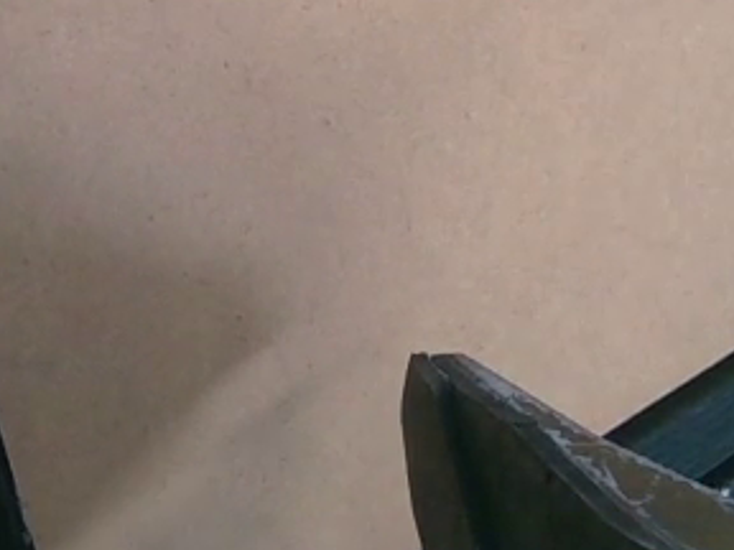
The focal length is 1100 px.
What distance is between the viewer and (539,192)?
0.672ft

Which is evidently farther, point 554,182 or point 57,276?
point 554,182

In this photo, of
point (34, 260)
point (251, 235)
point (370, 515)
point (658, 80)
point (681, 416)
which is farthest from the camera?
point (681, 416)

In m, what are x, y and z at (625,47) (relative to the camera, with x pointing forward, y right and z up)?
(0.211, 0.047, 0.042)

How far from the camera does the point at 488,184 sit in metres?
0.196

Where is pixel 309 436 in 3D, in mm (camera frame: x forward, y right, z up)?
(182, -10, -26)

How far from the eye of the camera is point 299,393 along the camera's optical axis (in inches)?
7.03

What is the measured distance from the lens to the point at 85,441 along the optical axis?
0.154m

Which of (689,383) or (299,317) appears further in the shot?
(689,383)

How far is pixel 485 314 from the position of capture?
0.203 meters

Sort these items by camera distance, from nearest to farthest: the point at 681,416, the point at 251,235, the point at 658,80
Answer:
the point at 251,235, the point at 658,80, the point at 681,416

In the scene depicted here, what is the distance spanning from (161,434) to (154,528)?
0.049 feet

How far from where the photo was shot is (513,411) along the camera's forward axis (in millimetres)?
123

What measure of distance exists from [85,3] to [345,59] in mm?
45

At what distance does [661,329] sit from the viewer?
9.34 inches

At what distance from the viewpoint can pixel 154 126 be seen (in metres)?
0.150

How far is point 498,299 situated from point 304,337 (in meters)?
0.043

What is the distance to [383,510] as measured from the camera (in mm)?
198

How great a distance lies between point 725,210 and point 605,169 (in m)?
0.040

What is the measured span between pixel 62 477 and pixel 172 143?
5.0cm

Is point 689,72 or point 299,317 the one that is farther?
point 689,72

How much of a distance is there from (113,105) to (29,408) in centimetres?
4.3

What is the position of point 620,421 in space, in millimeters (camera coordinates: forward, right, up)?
(236, 49, -29)
